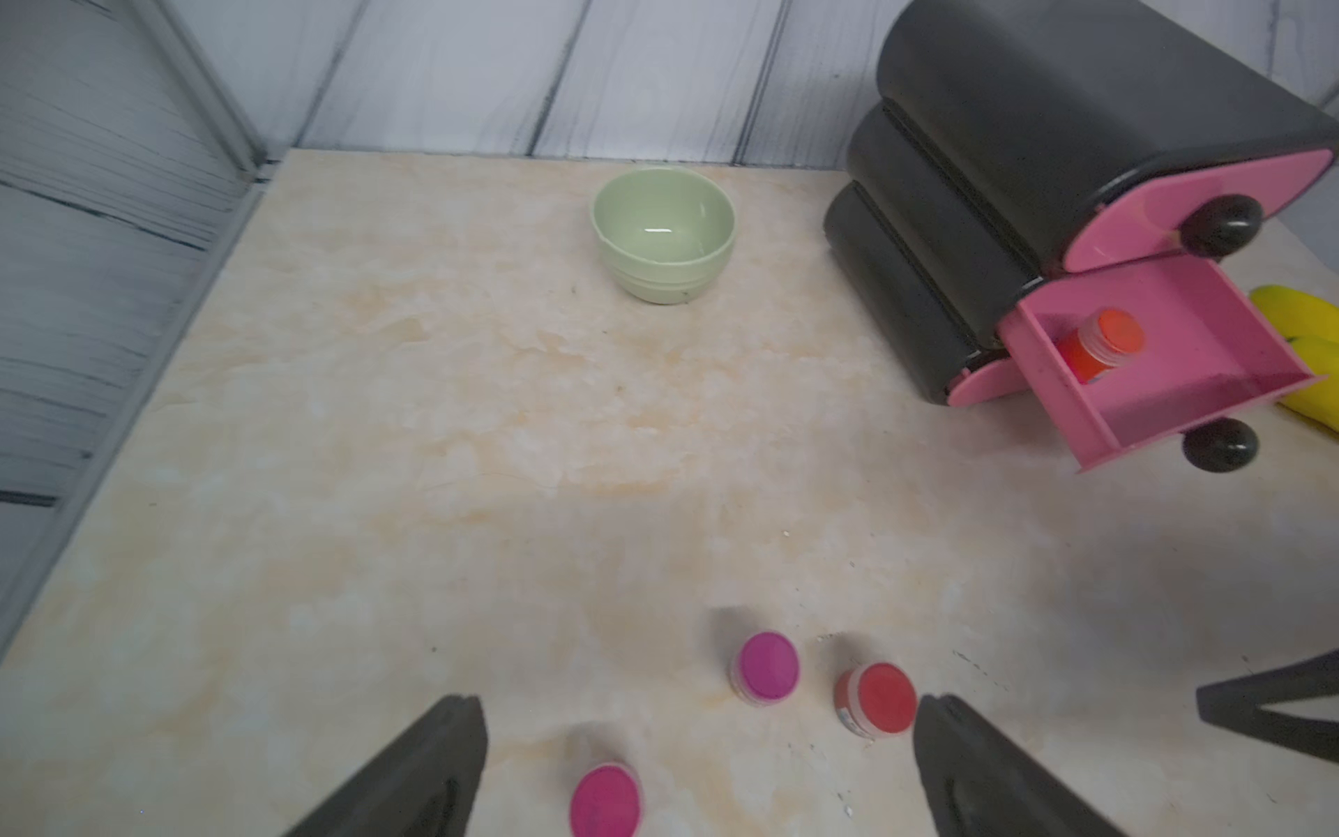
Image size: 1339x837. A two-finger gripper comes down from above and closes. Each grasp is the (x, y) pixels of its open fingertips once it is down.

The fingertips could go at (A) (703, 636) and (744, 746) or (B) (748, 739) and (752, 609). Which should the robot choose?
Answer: B

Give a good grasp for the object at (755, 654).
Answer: [[739, 621], [780, 728]]

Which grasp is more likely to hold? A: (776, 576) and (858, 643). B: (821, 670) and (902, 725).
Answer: B

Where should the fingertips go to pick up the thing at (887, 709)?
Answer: [[820, 674], [907, 715]]

